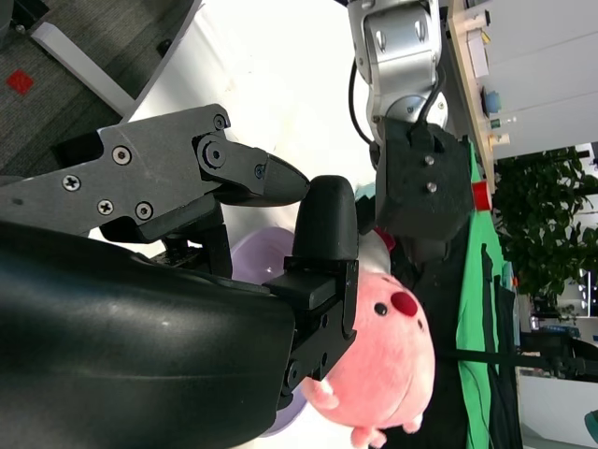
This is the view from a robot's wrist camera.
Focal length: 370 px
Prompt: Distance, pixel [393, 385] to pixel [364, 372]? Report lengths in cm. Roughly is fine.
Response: about 2 cm

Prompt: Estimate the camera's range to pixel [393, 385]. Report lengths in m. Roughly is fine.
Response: about 0.27 m

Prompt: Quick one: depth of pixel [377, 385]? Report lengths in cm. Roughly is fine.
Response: about 27 cm

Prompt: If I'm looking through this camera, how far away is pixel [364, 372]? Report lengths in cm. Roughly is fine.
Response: about 28 cm

